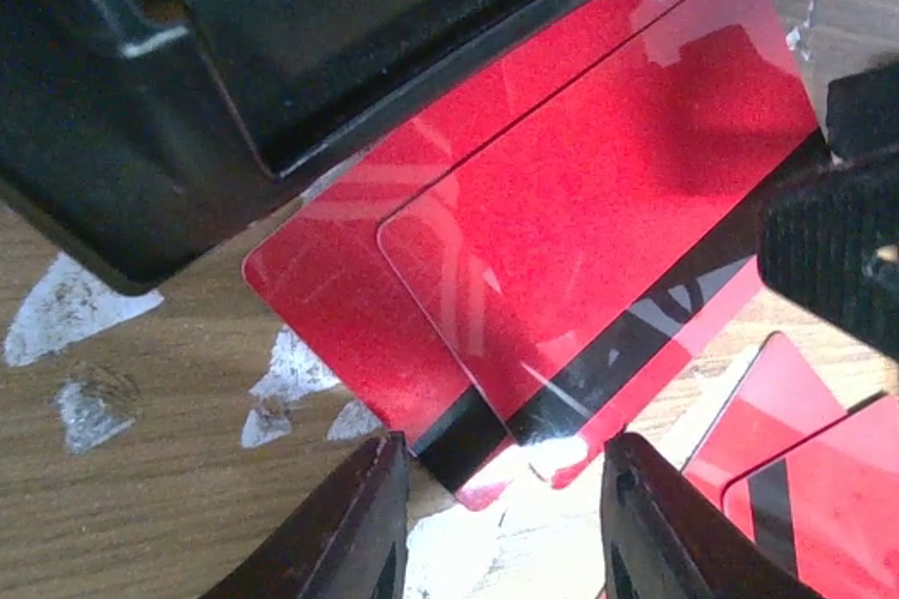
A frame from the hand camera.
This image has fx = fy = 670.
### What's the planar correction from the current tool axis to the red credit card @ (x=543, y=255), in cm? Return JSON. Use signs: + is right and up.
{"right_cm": 0.7, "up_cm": 2.3}

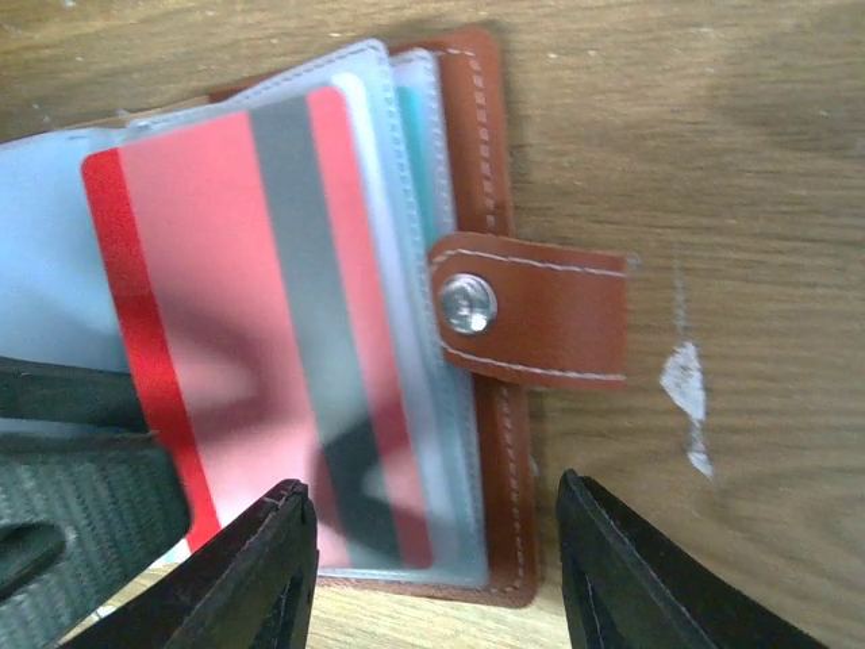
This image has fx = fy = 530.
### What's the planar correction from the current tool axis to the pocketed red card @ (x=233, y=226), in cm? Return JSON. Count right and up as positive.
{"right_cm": -3.6, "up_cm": 4.7}

